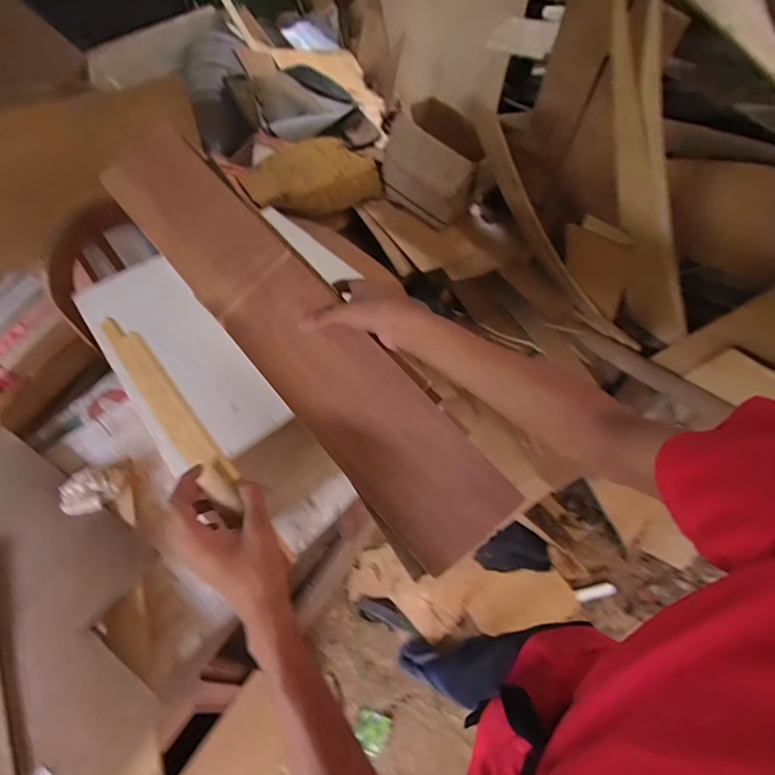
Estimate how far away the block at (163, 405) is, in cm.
46.6
